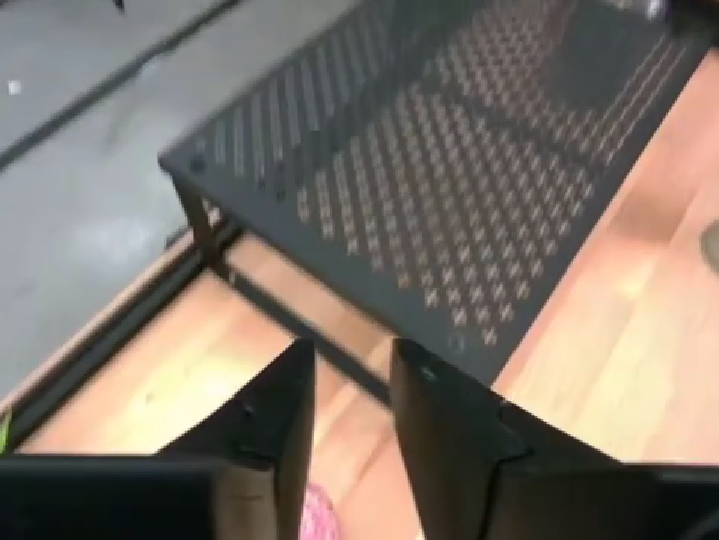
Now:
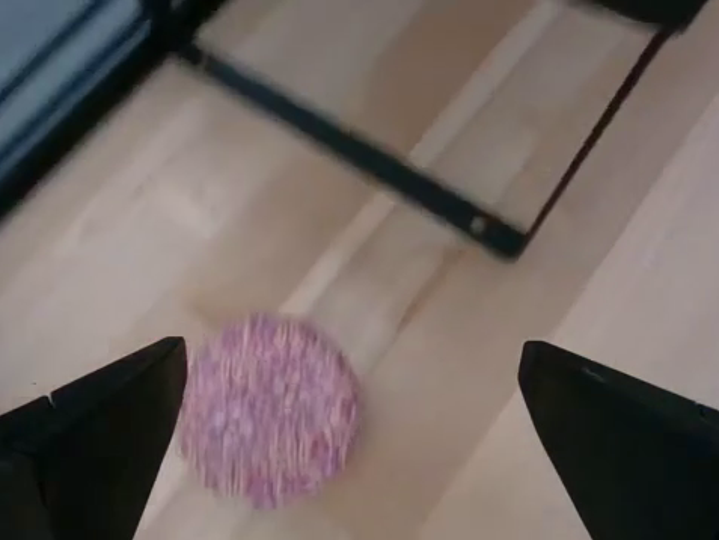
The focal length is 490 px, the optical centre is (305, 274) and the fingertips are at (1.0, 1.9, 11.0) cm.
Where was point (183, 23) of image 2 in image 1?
[218, 250]
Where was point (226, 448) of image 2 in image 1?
out of view
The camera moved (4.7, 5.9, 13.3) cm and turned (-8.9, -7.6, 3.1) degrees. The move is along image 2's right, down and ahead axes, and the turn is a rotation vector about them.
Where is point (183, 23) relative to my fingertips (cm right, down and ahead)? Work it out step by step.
In image 1: (218, 250)
Lens distortion: small
Without the rotation = (218, 250) rotated by (8.9, 7.6, -3.1) degrees = (280, 176)
Parallax in y = 176 − 23 = 153 px
Pixels from centre = 176 − 274 = -98 px
Depth = (focal length × move down − pixels from centre × move ahead) ÷ parallax = (490 × 5.9 − (-98) × 13.3) ÷ 153 = (2891 − (-1303.4)) ÷ 153 = 4194.4 ÷ 153 = 27.4 cm
Right of the camera ≈ -6.9 cm
Down from the camera ≈ -14.2 cm
From the fingertips = (right, down, depth) − fingertips = (-6.9, -14.2, 27.4) − (1.0, 1.9, 11.0) = (-7.9, -16.1, 16.4) cm
Between the fingers? no
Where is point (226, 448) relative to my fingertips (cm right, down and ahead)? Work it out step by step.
In image 1: out of view, so can't triangulate
Depth by eye ≈ 15.6 cm
Right of the camera = (x − centre x) × depth ÷ focal length = (226 − 305) × 15.6 ÷ 490 = -2.5 cm
Down from the camera = (y − centre y) × depth ÷ focal length = (448 − 274) × 15.6 ÷ 490 = 5.5 cm
From the fingertips = (right, down, depth) − fingertips = (-2.5, 5.5, 15.6) − (1.0, 1.9, 11.0) = (-3.5, 3.6, 4.6) cm
Between the fingers? no
